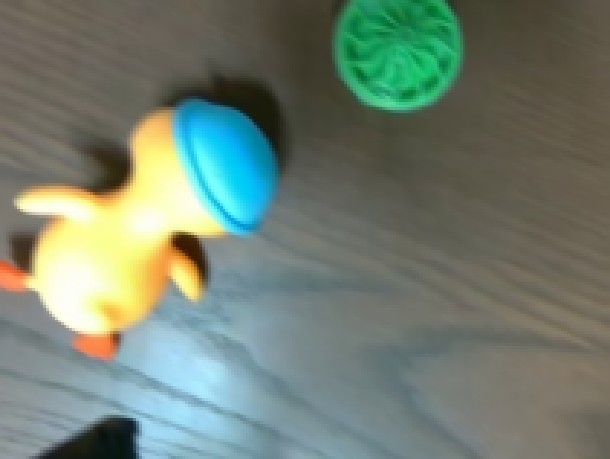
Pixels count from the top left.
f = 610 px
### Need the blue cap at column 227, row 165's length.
About 5.0cm, I think.

